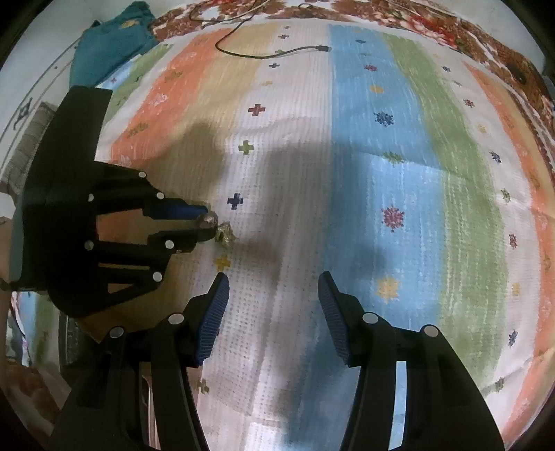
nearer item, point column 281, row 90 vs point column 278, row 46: Point column 281, row 90.
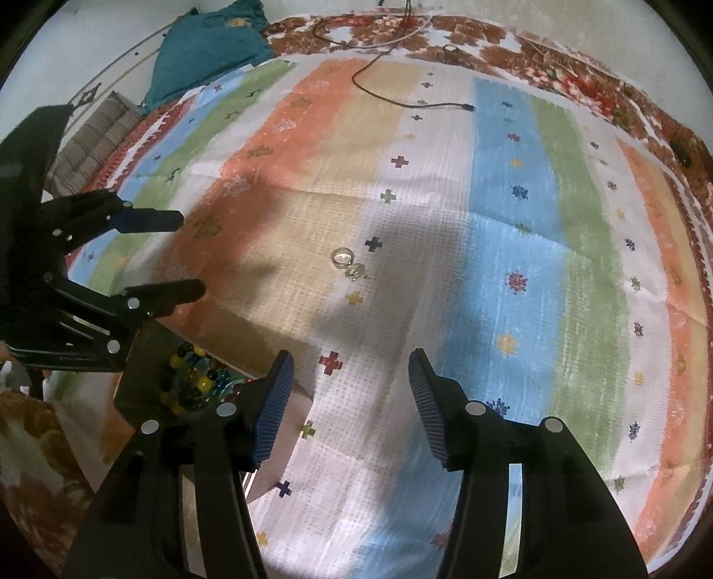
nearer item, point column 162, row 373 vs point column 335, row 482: Point column 335, row 482.
